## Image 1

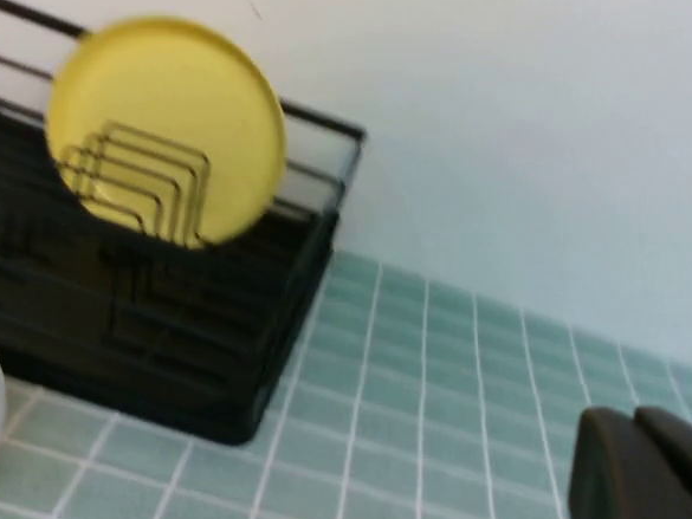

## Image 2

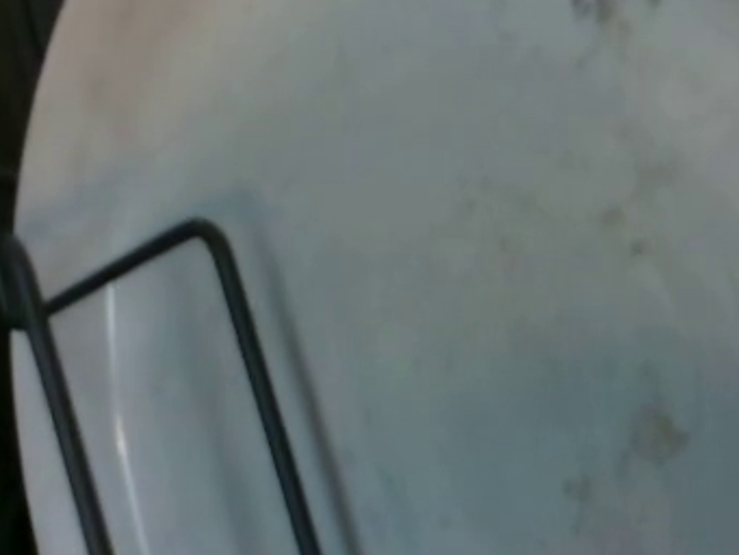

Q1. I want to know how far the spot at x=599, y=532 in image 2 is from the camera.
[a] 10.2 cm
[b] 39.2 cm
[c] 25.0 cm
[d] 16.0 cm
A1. d

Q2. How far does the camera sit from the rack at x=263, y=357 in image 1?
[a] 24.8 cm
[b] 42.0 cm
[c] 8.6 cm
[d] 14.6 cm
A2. b

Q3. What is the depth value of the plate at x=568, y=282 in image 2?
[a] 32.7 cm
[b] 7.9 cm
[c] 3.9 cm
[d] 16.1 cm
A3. d

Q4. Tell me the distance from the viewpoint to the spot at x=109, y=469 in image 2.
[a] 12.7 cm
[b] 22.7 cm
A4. b

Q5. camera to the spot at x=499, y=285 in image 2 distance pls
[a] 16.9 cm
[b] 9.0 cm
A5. a

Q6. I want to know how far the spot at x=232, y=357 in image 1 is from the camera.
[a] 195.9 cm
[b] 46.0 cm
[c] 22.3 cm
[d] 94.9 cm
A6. b

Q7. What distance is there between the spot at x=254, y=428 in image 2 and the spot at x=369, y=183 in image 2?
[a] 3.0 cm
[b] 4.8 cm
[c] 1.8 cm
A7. b

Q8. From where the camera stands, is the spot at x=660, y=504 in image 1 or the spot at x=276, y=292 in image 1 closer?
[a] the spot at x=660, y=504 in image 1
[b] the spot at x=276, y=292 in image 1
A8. a

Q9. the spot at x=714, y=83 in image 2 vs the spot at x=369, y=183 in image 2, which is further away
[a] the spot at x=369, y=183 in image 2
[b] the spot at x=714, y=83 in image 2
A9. a

